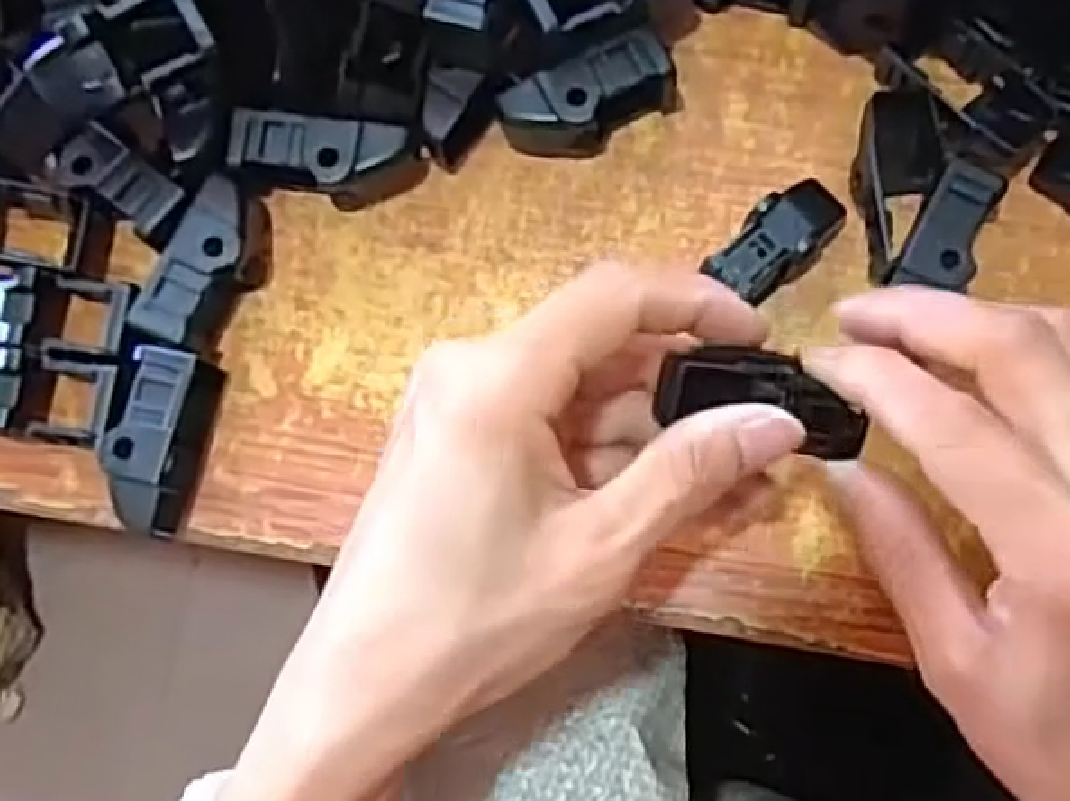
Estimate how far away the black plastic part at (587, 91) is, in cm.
32.1
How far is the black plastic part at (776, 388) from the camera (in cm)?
25.8
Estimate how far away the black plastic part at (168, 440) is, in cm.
30.5
